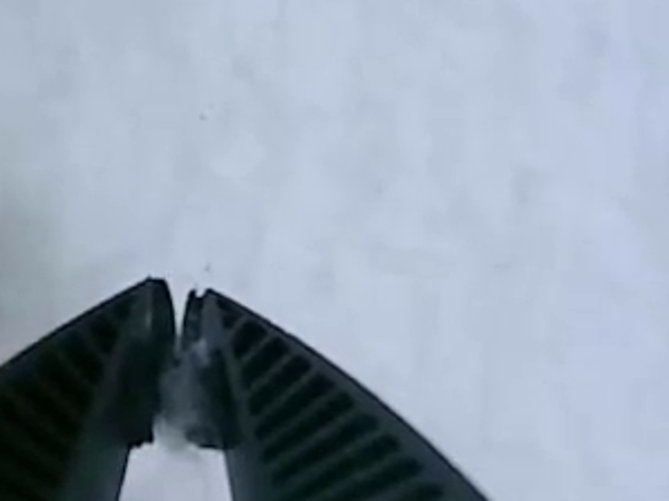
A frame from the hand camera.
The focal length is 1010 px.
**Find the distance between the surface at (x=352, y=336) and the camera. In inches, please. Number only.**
7.4

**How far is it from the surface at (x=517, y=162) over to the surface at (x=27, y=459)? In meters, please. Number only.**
0.139

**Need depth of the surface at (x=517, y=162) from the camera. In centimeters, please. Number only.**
21.4

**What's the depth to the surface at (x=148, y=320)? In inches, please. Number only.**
5.0

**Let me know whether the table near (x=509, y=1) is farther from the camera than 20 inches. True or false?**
false

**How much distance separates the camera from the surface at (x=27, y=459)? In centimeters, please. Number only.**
9.9

